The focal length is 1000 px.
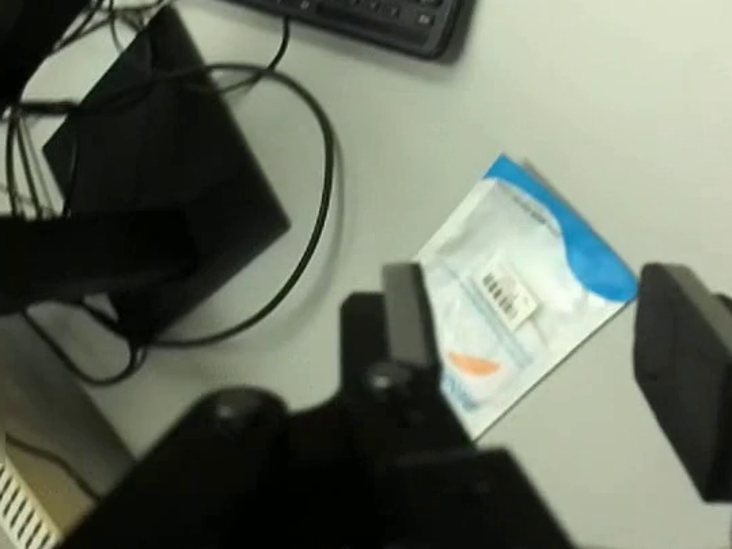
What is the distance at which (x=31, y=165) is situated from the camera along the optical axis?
108.5 centimetres

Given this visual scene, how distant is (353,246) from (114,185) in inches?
11.62

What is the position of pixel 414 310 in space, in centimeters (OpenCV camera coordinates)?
(0.7, 0.5, 15.0)

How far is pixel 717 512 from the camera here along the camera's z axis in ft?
2.141

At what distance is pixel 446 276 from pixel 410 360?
631 mm

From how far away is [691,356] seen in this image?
5.96 inches

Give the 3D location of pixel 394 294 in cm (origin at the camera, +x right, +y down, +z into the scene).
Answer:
(0.4, 0.3, 15.7)

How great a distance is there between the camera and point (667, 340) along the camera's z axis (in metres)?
0.162

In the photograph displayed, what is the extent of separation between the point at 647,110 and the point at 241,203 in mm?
380

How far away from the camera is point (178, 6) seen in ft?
3.179

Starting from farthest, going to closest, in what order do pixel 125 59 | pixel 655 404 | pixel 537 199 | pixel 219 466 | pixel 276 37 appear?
pixel 125 59 > pixel 276 37 > pixel 537 199 > pixel 655 404 > pixel 219 466

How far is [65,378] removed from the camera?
3.406ft

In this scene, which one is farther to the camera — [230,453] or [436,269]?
[436,269]

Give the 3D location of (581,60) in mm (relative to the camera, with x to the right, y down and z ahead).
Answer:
(157, -156, 720)

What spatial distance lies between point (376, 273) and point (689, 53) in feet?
1.023

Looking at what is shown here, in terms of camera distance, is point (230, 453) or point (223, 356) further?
point (223, 356)

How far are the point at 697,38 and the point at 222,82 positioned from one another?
1.457 feet

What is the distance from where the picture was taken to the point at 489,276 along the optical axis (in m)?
0.739

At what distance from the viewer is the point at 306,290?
89.5 centimetres

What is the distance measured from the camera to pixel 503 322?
733mm

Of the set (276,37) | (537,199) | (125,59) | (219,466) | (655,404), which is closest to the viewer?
(219,466)

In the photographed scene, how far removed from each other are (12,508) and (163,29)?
1.527 ft
